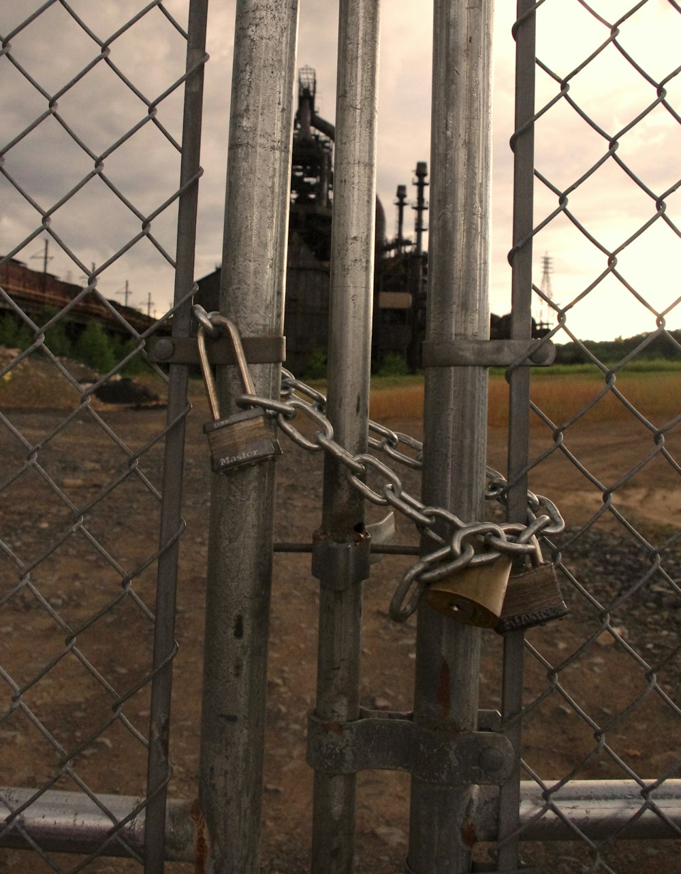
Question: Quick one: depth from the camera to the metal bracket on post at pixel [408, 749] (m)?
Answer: It's 0.709 m away.

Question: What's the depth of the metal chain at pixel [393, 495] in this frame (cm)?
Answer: That's 63.6 cm.

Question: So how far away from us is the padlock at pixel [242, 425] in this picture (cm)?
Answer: Depth: 64.9 cm.

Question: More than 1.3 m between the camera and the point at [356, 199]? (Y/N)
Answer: N.

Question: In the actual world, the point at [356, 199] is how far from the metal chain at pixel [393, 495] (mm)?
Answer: Looks like 195 mm.

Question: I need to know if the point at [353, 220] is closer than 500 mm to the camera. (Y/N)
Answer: N.

